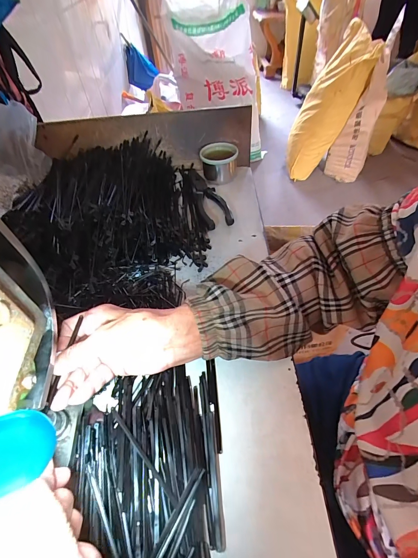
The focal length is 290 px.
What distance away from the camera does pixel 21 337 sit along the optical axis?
0.567 ft

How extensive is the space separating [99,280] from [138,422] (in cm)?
18.8

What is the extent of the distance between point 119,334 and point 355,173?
6.623 ft

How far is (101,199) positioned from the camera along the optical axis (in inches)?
17.76

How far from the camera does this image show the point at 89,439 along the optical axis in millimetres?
265

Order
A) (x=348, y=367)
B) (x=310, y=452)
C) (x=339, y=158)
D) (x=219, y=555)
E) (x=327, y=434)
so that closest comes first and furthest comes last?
(x=219, y=555) → (x=310, y=452) → (x=327, y=434) → (x=348, y=367) → (x=339, y=158)

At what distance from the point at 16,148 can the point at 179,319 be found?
1.634 feet

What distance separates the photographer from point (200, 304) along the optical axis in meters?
0.29

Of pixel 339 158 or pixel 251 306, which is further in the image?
pixel 339 158

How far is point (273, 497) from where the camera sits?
247 millimetres

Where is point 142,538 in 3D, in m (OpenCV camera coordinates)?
(-0.051, 0.198, 0.223)

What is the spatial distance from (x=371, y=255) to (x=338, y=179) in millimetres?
1850

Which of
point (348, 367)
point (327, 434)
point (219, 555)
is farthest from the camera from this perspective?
point (348, 367)

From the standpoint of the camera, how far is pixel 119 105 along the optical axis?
1982 millimetres

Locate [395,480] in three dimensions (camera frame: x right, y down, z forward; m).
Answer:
(0.169, 0.182, 0.264)

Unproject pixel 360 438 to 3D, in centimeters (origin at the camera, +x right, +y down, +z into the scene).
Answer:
(15.9, 16.8, 30.8)

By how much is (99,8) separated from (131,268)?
89.22 inches

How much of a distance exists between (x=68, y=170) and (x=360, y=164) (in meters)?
1.82

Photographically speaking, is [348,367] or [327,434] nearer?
[327,434]

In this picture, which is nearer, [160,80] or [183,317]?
[183,317]

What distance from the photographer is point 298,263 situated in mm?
310

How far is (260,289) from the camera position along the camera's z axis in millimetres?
298

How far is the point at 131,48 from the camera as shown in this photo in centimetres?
220.1
